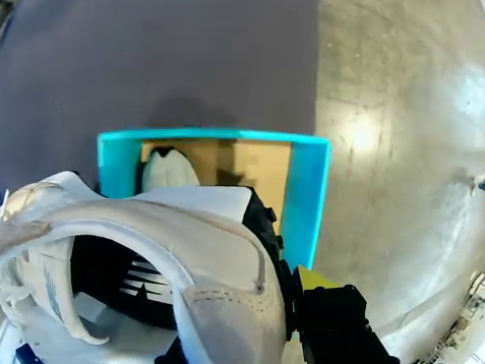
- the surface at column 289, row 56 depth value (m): 0.35
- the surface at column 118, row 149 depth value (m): 0.26
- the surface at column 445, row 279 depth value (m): 2.18
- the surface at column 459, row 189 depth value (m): 1.65
